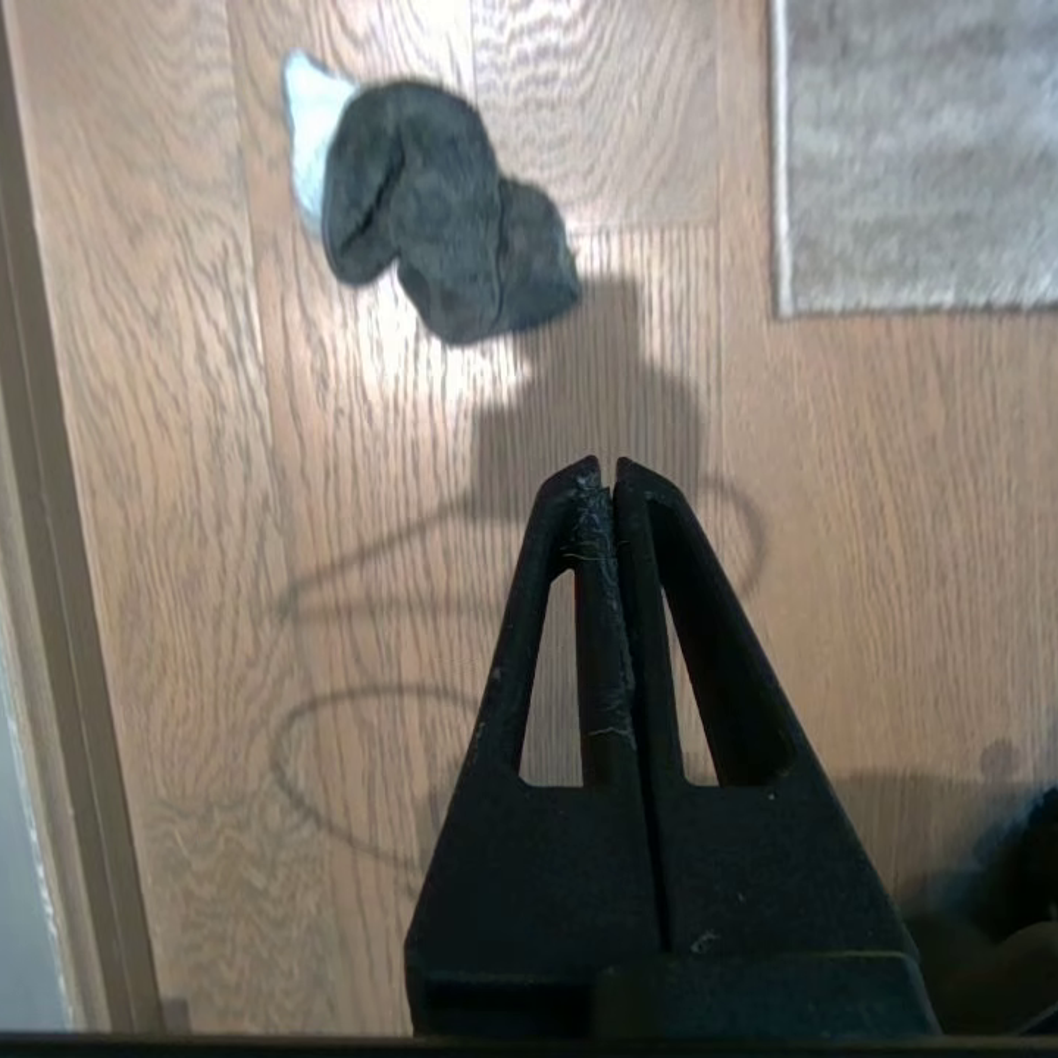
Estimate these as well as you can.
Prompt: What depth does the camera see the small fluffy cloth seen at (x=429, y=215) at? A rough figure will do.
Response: Around 44 cm.

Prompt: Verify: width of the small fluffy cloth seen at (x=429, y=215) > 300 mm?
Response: No.

